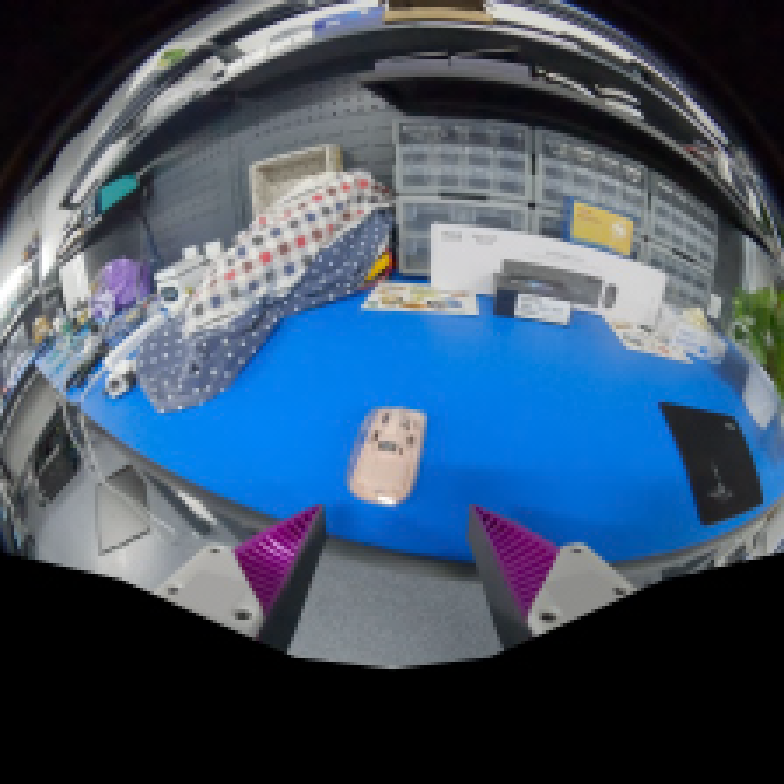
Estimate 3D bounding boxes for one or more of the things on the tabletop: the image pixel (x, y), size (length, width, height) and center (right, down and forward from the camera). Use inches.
1. beige computer mouse: [386, 456]; [3.8, 2.4, 0.7]; [-0.2, 2.2, 10.6] in

